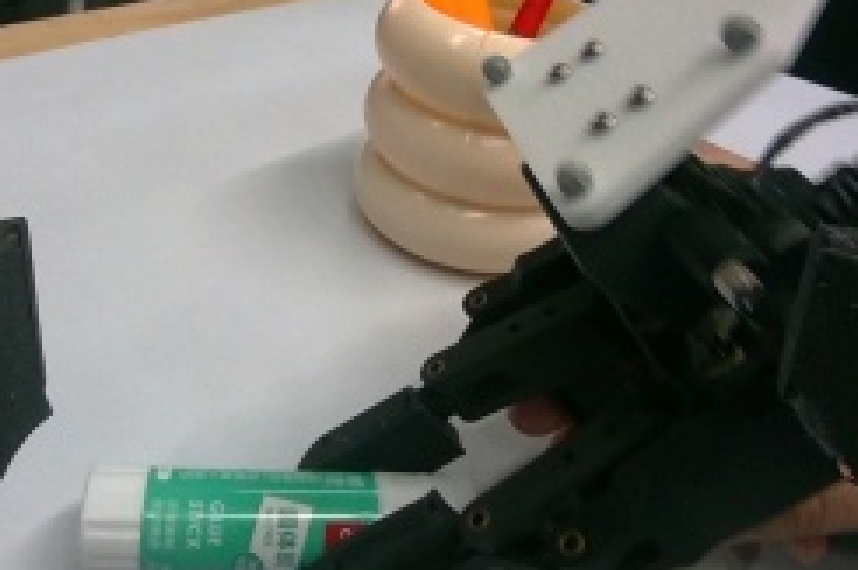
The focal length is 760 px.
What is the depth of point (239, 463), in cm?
22.0
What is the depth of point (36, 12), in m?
2.106
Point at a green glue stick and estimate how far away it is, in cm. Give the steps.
Location: (176, 522)
Opposite edges: (81, 519), (362, 526)
Span in the image = sqrt((362 - 81)**2 + (526 - 519)**2) = 281 px
Real span ~ 6.5 cm
Depth = focal length * real span / span in the image = 760 * 6.5 / 281 = 17.6 cm
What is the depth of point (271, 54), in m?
0.492
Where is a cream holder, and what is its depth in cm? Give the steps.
Location: (446, 197)
Opposite edges: (433, 7), (459, 267)
Span in the image = sqrt((459 - 433)**2 + (267 - 7)**2) = 261 px
Real span ~ 10.2 cm
Depth = focal length * real span / span in the image = 760 * 10.2 / 261 = 29.7 cm
